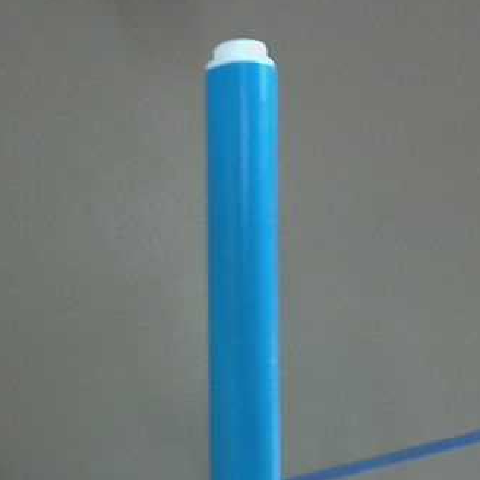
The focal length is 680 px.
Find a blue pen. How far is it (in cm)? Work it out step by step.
Location: (240, 69)
Endpoints: (209, 309), (277, 308)
Apparent size = √((277 - 209)² + (309 - 308)²) = 68 px
Real size ≈ 1.3 cm
Depth = focal length · real size / apparent size = 680 · 1.3 / 68 = 13.0 cm
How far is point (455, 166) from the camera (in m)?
0.34
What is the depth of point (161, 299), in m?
0.35
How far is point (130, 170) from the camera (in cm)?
32.1
